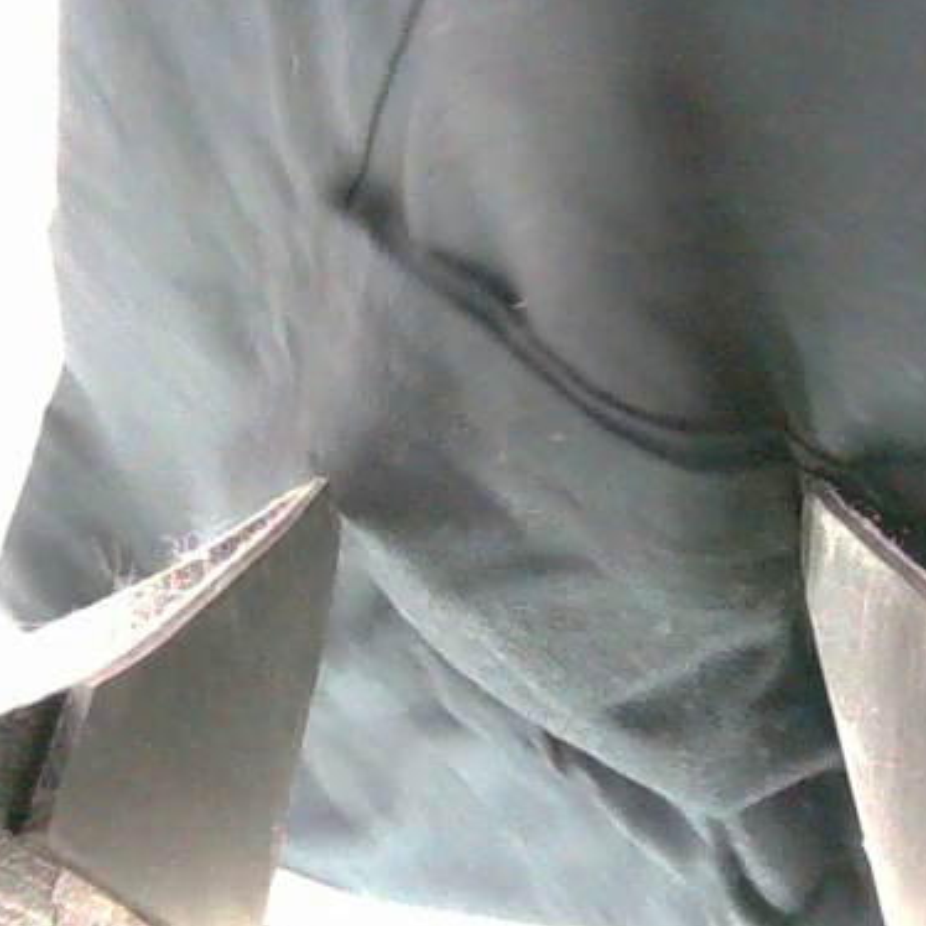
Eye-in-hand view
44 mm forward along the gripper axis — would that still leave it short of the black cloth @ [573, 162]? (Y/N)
N
